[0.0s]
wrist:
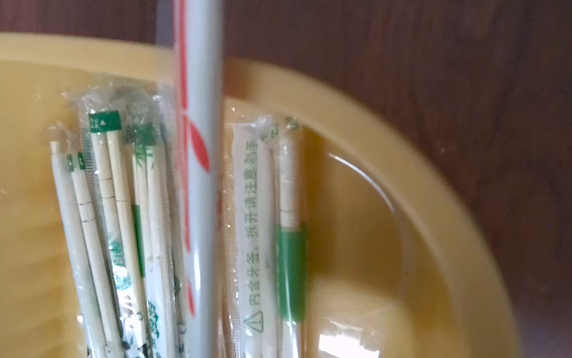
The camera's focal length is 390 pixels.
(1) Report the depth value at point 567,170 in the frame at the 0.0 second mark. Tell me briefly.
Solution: 10.5 centimeters from the camera.
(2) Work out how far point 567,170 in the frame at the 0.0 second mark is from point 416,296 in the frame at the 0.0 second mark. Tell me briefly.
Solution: Roughly 4.4 centimeters.
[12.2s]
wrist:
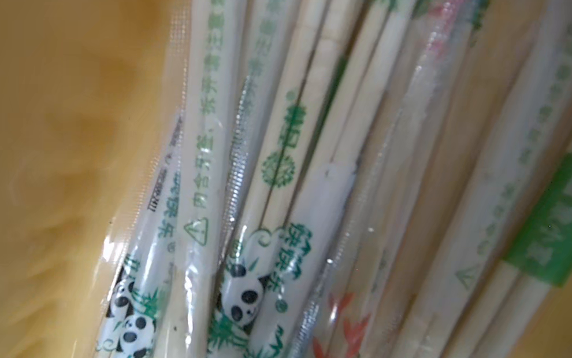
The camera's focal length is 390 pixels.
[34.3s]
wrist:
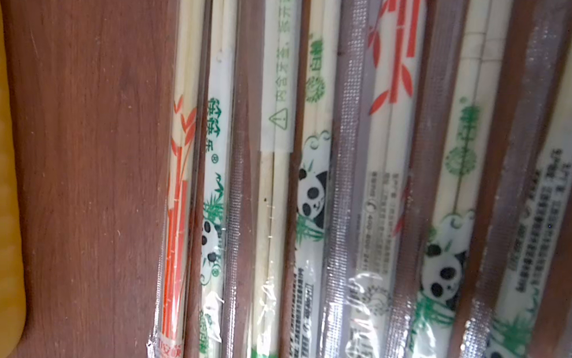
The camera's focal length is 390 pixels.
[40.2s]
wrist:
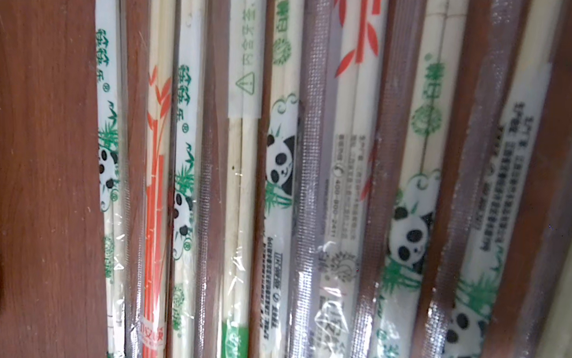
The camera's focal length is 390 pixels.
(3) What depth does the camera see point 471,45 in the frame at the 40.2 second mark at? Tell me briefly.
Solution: That's 11.8 centimeters.
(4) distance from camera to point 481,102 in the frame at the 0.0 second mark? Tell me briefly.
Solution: Looks like 10.9 centimeters.
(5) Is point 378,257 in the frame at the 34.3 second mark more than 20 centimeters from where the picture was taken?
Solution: Nope.
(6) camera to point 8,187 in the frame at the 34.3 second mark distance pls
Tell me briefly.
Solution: 18.1 centimeters, roughly.
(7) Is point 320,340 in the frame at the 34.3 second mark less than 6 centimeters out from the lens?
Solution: Nope.
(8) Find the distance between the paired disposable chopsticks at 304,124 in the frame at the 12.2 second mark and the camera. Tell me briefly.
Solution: Looks like 9.7 centimeters.
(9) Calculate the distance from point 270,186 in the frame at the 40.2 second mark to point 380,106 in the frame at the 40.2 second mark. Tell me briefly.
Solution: Around 4.1 centimeters.
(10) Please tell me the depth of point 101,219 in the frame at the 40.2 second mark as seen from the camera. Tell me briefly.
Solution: Approximately 16.1 centimeters.
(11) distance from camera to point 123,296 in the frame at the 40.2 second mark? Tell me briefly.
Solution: That's 15.7 centimeters.
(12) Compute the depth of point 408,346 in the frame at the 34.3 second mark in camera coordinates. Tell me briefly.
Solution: 13.2 centimeters or so.
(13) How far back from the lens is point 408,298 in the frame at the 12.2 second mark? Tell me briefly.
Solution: Around 11.2 centimeters.
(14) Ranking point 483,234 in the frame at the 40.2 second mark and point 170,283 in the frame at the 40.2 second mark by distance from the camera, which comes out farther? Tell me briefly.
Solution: Point 170,283 in the frame at the 40.2 second mark is the more distant one.
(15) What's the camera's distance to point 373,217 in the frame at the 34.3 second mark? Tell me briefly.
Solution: Its depth is about 13.1 centimeters.
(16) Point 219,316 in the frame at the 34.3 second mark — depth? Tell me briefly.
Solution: About 15.1 centimeters from the camera.
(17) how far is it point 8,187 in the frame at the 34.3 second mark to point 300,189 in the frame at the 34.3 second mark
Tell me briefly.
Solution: I get 15.5 centimeters.
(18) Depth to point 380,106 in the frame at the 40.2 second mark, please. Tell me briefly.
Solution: Its depth is about 12.6 centimeters.
